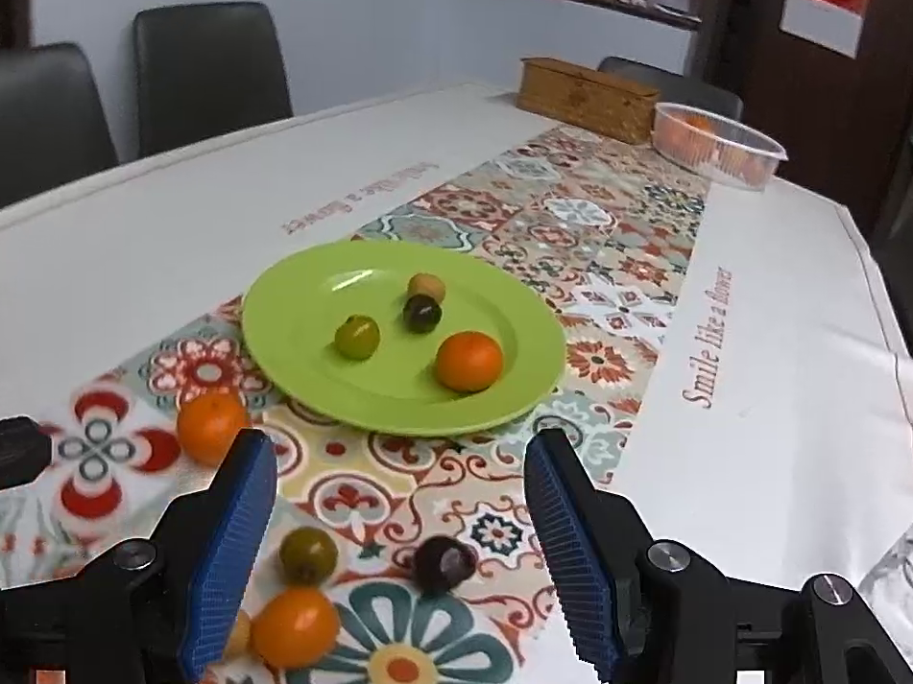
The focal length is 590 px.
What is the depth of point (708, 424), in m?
0.37
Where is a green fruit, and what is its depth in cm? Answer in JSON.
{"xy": [308, 554], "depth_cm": 23.2}
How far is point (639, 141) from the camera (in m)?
1.00
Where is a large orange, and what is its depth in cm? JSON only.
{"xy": [293, 627], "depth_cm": 19.7}
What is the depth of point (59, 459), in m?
0.28
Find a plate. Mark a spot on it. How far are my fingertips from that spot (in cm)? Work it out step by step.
Where the fingertips would meet: at (405, 444), depth ~ 12.9 cm
Plate: at (298, 302), depth ~ 41.6 cm
Ahead = object depth - fingertip depth = 41.6 - 12.9 = 28.7 cm
Right of the fingertips ~ -7.4 cm
Down from the fingertips ~ -2.2 cm
Straight-line distance = sqrt(ahead**2 + right**2 + down**2) = sqrt(28.7**2 + (-7.4)**2 + (-2.2)**2) = 29.7 cm
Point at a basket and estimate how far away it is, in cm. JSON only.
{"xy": [725, 151], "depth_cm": 84.4}
